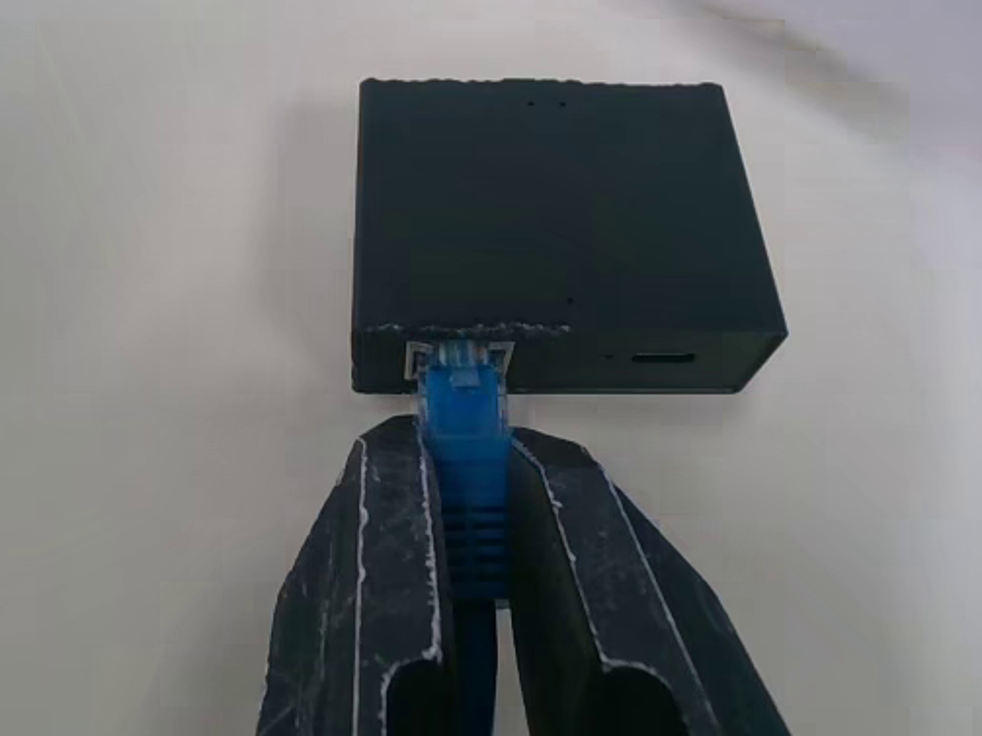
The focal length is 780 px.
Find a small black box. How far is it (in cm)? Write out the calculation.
Location: (572, 221)
Edges: (356, 236), (760, 236)
Span in pixels = 760 - 356 = 404 px
Actual span ~ 5.5 cm
Depth = focal length * actual span / span in pixels = 780 * 5.5 / 404 = 10.6 cm
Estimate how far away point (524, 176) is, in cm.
10.5
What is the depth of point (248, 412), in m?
0.114
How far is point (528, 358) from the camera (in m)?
0.101
